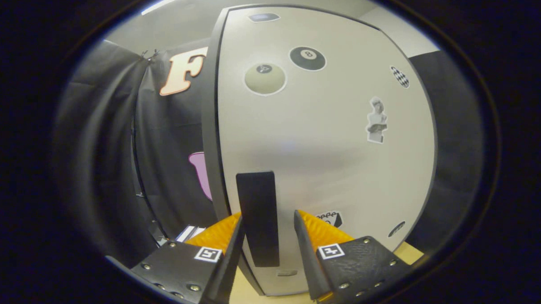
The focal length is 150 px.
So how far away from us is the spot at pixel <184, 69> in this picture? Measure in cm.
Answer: 48.3 cm
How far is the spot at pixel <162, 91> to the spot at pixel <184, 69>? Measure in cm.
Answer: 15.9 cm
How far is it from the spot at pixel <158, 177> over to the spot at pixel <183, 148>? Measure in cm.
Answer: 19.1 cm
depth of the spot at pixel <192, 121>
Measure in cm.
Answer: 51.2 cm
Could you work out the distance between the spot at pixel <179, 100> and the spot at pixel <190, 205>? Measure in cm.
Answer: 51.1 cm
